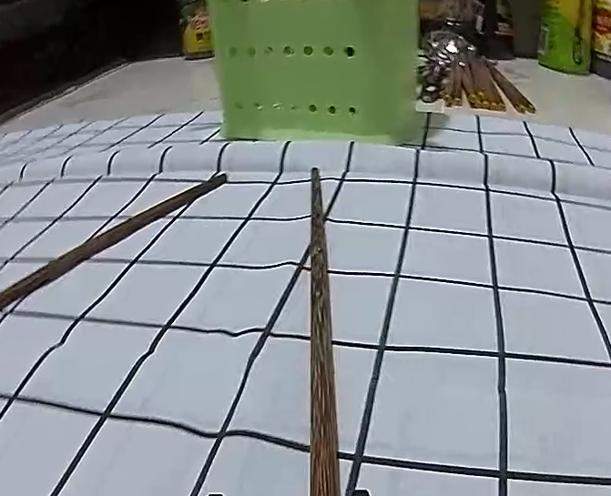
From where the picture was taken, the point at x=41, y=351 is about 19.1 centimeters away.
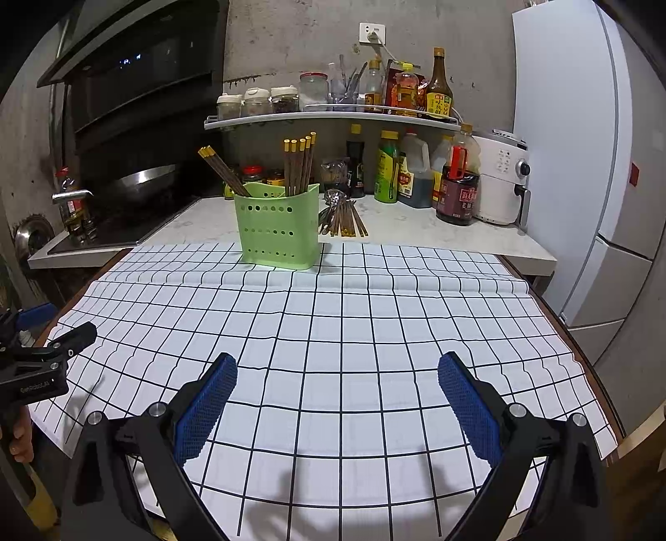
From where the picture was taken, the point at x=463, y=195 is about 61.2 centimeters away.
